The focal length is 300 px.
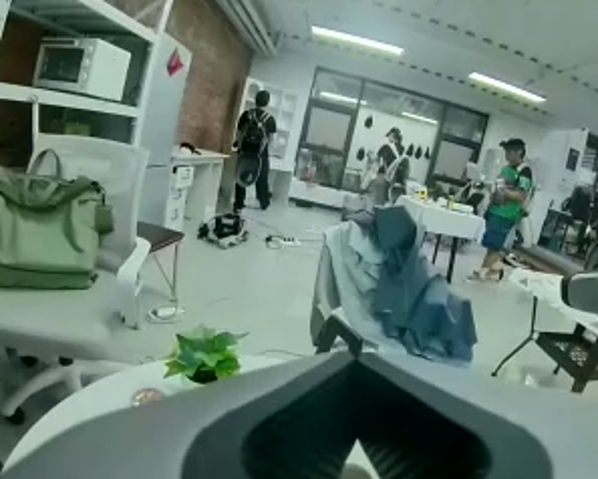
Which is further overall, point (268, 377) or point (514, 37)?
point (514, 37)

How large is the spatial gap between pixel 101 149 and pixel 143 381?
93.8 centimetres

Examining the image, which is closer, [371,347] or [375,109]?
[371,347]

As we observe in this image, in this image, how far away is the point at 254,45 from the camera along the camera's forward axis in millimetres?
4163

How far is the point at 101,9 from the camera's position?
0.991m

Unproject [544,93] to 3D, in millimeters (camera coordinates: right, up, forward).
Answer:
(3419, 2016, 3113)

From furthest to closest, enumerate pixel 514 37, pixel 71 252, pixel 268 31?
pixel 268 31 → pixel 514 37 → pixel 71 252

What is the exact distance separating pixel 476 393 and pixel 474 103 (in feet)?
15.474

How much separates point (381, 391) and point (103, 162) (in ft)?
3.973

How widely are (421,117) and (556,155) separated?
7.600 ft

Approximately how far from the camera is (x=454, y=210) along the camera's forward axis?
99.26 inches

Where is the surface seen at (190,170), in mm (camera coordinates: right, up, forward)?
(-931, 571, 2517)

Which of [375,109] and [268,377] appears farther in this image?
[375,109]

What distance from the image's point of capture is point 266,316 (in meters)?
1.796

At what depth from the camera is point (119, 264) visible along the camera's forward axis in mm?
1025

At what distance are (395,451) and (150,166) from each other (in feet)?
6.979

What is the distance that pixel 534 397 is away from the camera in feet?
0.197

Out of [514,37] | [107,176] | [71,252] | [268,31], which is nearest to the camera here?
[71,252]

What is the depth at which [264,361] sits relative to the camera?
485 mm

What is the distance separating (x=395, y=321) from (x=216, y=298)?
4.034ft

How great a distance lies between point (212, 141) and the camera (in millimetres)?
4158

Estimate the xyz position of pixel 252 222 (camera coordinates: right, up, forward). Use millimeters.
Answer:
(-537, 193, 3539)

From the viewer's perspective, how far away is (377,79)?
3.839 m
